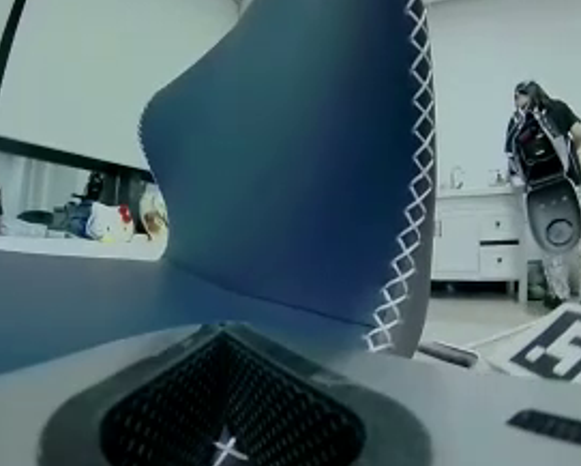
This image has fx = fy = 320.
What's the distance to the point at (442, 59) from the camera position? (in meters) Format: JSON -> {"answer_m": 2.830}
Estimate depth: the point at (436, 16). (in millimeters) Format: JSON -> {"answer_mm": 2815}
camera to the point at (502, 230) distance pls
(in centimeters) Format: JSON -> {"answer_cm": 232.6}
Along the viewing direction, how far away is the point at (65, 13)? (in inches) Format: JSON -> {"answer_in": 44.3}
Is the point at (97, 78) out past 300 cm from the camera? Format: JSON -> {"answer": false}
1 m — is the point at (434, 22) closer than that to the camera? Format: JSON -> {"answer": false}
